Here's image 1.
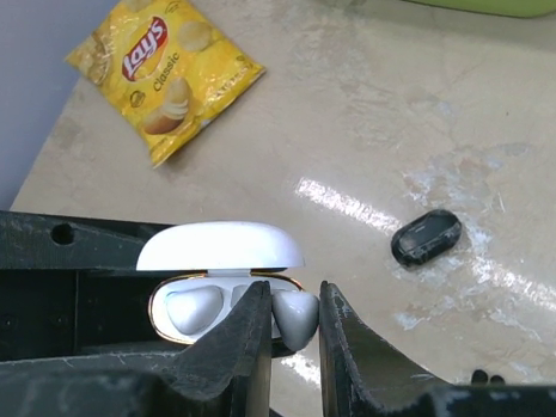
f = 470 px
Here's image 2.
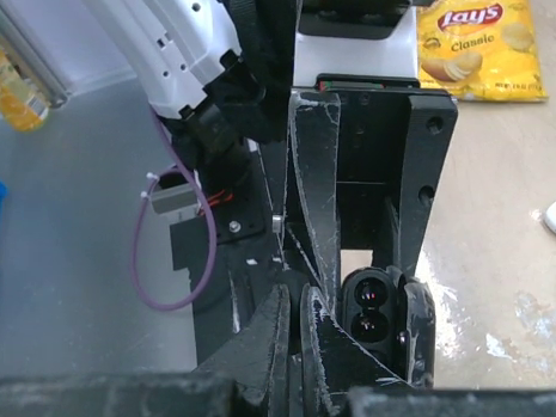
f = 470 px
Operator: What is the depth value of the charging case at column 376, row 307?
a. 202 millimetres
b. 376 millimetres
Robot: a
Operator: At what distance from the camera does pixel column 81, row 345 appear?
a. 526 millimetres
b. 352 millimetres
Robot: a
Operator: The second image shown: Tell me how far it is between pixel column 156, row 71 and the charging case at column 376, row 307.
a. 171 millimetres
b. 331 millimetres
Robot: b
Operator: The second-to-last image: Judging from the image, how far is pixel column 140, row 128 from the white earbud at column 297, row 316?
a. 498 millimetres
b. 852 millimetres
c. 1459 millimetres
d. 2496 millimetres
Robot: a
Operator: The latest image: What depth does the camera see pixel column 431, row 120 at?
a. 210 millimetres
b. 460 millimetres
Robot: a
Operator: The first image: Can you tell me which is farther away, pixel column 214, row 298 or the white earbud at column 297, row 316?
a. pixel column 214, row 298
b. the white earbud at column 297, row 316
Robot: a
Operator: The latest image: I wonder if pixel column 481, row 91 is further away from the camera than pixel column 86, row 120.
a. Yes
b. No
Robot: b
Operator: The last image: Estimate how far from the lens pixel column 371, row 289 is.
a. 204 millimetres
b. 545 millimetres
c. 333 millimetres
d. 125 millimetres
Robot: a
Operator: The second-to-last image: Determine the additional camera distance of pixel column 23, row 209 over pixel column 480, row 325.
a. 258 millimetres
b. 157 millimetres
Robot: a
